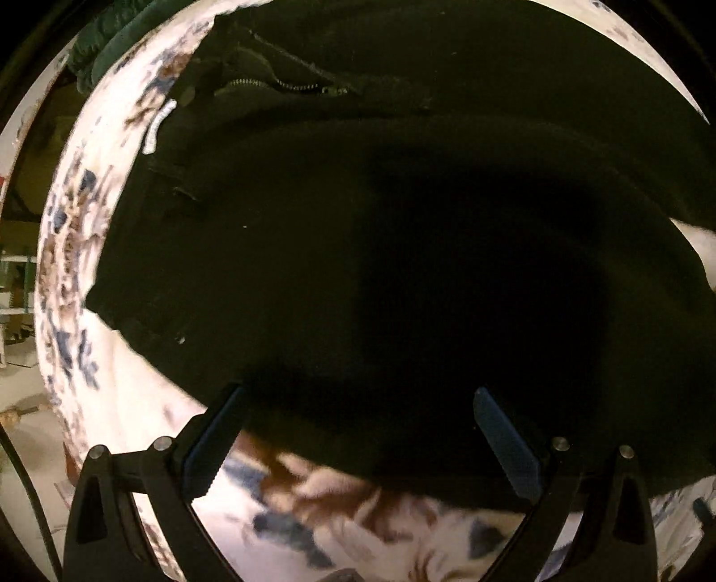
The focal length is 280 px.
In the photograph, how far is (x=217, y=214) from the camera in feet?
0.573

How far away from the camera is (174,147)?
0.615 ft

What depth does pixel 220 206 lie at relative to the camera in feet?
0.571

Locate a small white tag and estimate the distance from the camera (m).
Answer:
(154, 126), 0.195 m

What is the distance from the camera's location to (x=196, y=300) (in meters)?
0.174

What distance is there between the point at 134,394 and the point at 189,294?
135 mm

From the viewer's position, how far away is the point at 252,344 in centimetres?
15.9

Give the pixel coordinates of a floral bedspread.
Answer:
(339,528)

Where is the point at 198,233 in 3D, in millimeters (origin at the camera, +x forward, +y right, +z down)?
(177, -120, -51)

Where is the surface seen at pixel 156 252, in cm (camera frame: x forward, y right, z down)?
(18.7, -17.3, -4.3)

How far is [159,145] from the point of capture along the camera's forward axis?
0.192 metres

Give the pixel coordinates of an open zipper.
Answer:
(286, 85)

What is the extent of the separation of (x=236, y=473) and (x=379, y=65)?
322mm

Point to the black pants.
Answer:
[358,223]

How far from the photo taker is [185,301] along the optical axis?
176mm

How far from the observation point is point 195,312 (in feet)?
0.568

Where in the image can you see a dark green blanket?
(112,32)
